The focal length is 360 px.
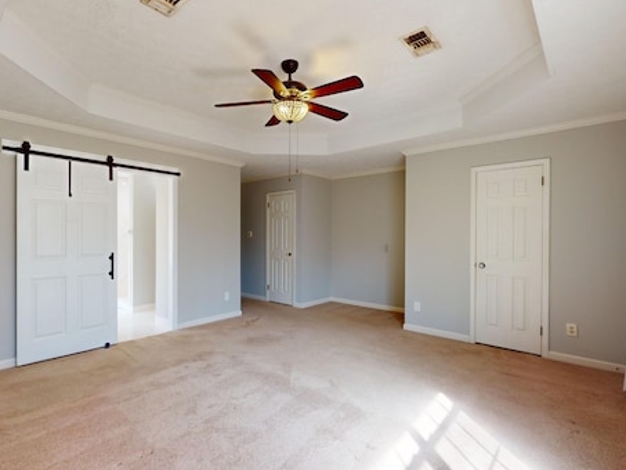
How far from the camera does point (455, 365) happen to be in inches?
149

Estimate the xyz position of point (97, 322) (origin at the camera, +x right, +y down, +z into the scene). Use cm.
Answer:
(-249, 101, 388)

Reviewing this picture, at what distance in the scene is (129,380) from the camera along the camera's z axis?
3061 mm

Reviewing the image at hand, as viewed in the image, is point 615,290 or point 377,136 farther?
point 377,136

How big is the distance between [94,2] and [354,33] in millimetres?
1716

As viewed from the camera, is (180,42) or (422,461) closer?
(422,461)

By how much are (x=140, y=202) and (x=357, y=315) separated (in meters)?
4.14

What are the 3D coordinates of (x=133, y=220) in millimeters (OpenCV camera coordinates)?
(-3127, -249, 5901)

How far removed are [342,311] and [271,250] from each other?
180 cm

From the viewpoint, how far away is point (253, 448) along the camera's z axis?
7.15 feet

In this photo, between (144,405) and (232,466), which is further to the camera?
(144,405)

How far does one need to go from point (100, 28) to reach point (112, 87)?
1090mm

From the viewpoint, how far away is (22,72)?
2.44m

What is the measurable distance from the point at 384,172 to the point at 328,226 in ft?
4.86

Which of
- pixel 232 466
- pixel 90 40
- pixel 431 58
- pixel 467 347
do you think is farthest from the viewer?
pixel 467 347

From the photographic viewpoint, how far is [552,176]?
13.6 feet

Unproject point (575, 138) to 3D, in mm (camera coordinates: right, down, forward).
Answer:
(2682, -994, 4029)

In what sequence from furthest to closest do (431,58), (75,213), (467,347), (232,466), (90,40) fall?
1. (467,347)
2. (75,213)
3. (431,58)
4. (90,40)
5. (232,466)

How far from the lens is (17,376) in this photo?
3.01 metres

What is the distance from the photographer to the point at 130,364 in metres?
3.45

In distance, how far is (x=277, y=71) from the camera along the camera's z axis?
307 centimetres

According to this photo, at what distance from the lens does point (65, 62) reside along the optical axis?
2788 mm

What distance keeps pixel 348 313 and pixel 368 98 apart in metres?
3.52
